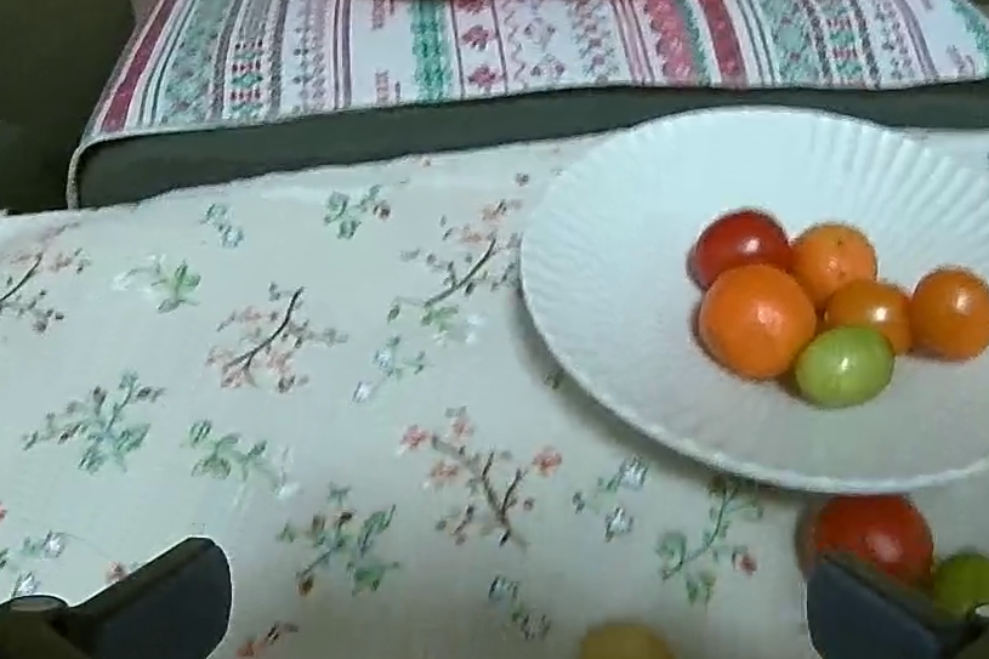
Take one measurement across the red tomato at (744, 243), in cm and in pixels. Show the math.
Actual size ≈ 3.9 cm
Opposite edges: (689, 257), (785, 234)
Apparent size = √((785 − 689)² + (257 − 234)²) = 99 px
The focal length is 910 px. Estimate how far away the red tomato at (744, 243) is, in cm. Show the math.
Depth = focal length × actual size ÷ apparent size = 910 × 3.9 ÷ 99 = 35.8 cm
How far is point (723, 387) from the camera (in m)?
0.310
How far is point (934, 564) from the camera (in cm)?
26.5
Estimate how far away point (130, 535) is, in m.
0.283
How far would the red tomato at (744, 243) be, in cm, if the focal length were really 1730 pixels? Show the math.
Depth = focal length × actual size ÷ apparent size = 1730 × 3.9 ÷ 99 = 68.2 cm
